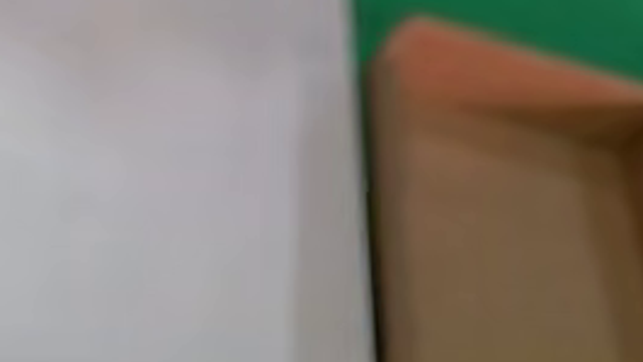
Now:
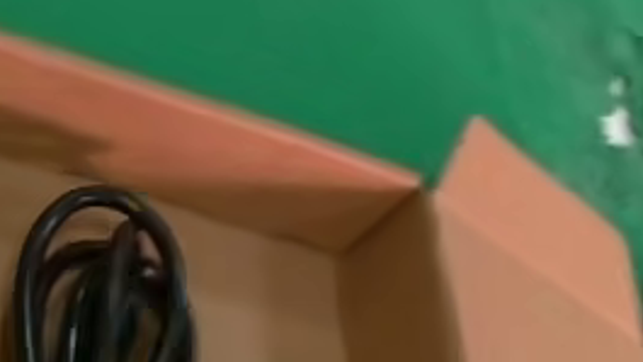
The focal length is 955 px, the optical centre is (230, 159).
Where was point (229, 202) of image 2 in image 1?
[554, 118]
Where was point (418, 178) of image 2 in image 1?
out of view
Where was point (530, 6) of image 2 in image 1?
out of view
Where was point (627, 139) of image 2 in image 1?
out of view
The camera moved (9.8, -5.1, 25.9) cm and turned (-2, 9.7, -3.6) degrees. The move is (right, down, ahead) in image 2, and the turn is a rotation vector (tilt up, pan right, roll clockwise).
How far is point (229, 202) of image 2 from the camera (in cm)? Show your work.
In image 1: (554, 118)
Lens distortion: small
Corrected for the turn = (554, 118) rotated by (2, -9.7, 3.6) degrees = (385, 102)
Disparity in x = 385 - 229 = 156 px
Pixels from centre = 385 - 230 = 155 px
Depth = (focal length * move right - pixels from centre * move ahead) / disparity = (955 * 9.8 - 155 * 25.9) / 156 = (9359 - 4014.5) / 156 = 5344.5 / 156 = 34.3 cm
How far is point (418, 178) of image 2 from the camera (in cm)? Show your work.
In image 1: out of view, so can't triangulate
Depth: about 33.7 cm
